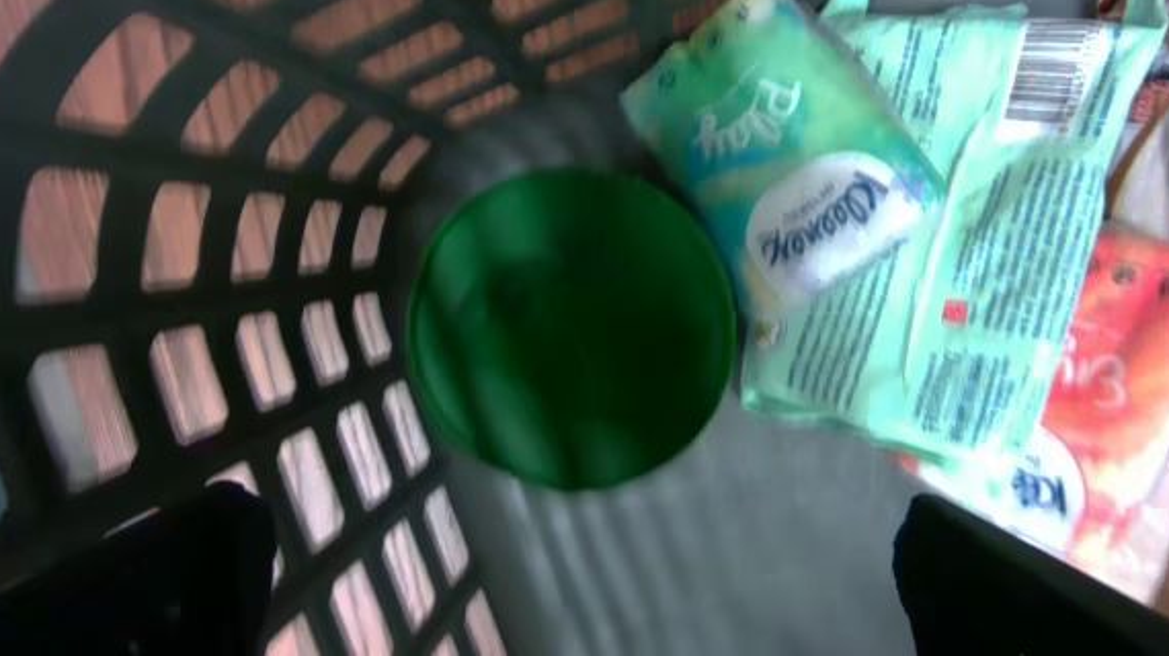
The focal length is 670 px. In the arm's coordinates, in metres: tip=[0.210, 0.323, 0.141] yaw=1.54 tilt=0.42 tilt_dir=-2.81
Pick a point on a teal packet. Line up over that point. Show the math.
Teal packet: pixel (913, 359)
Going straight down, the gripper lands at: (601, 446)
Error right in the image ≈ 0.072 m
Error up in the image ≈ 0.013 m
Image right, in the arm's axes = (cos(yaw), sin(yaw)) = (cos(1.54), sin(1.54)) = (0.031, 1.000)
Image up, in the arm's axes = (-sin(yaw), cos(yaw)) = (-1.000, 0.031)
Move = error right × image right + error up × image up = 0.072 × (0.031, 1.000) + 0.013 × (-1.000, 0.031) = (-0.011, 0.072) m
Goal = tip + move = (0.210, 0.323) + (-0.011, 0.072) = (0.199, 0.395) m
Distance to move = √((-0.011)² + 0.072²) = 0.073 m
Lined up before moving (within 0.02 m)? 0.073 ≥ 0.02, so no
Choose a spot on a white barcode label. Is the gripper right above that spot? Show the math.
White barcode label: pixel (1063, 44)
Going straight down, the gripper lands at: (601, 446)
Error right in the image ≈ 0.102 m
Error up in the image ≈ 0.089 m
Image right, in the arm's axes = (cos(yaw), sin(yaw)) = (cos(1.54), sin(1.54)) = (0.031, 1.000)
Image up, in the arm's axes = (-sin(yaw), cos(yaw)) = (-1.000, 0.031)
Move = error right × image right + error up × image up = 0.102 × (0.031, 1.000) + 0.089 × (-1.000, 0.031) = (-0.086, 0.105) m
Goal = tip + move = (0.210, 0.323) + (-0.086, 0.105) = (0.124, 0.428) m
Distance to move = √((-0.086)² + 0.105²) = 0.136 m
Lined up (within 0.02 m)? 0.136 ≥ 0.02, so no
